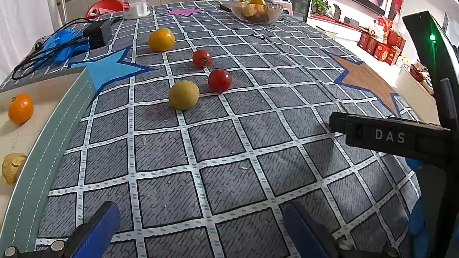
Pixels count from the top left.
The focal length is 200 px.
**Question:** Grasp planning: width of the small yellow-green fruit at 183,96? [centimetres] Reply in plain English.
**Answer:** Maybe 2.5 centimetres.

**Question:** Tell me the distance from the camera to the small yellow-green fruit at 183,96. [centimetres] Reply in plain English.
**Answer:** Approximately 15.8 centimetres.

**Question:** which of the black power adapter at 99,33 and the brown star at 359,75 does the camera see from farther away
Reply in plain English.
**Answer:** The black power adapter is further.

